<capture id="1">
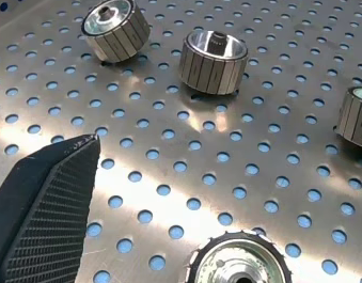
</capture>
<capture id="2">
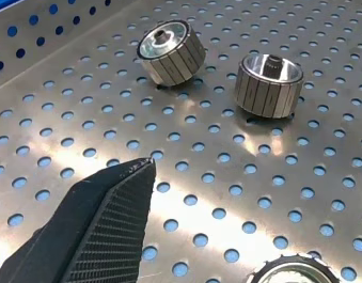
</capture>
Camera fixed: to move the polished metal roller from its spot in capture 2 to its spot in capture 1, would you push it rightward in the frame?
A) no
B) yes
A) no
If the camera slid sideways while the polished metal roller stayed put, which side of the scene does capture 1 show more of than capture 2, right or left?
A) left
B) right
B) right
